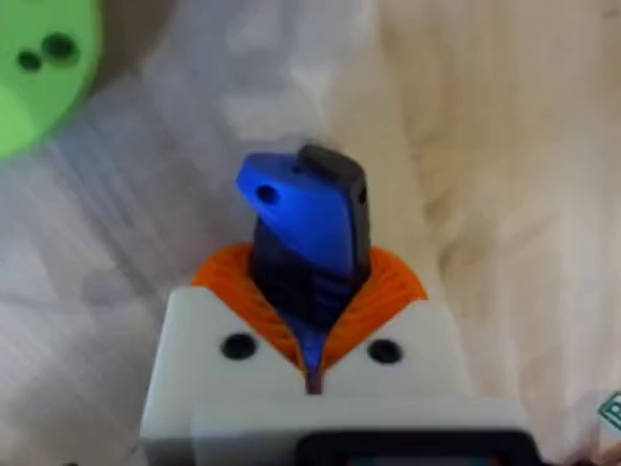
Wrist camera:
Determine whether the spot at pixel (321, 130) or the screwdriver at (305, 240) is closer to the camera.
Answer: the screwdriver at (305, 240)
Determine whether the spot at pixel (264, 352) or the spot at pixel (133, 416) is closer to the camera.
Answer: the spot at pixel (264, 352)
Determine whether the spot at pixel (57, 86) or the spot at pixel (57, 166) is closer to the camera.
Answer: the spot at pixel (57, 86)
Where along the depth axis is the spot at pixel (205, 113), counting from the camera?
Answer: 17.2 centimeters
If I'm looking through this camera, how far away is the spot at pixel (95, 83)?
Answer: 15.2 centimeters
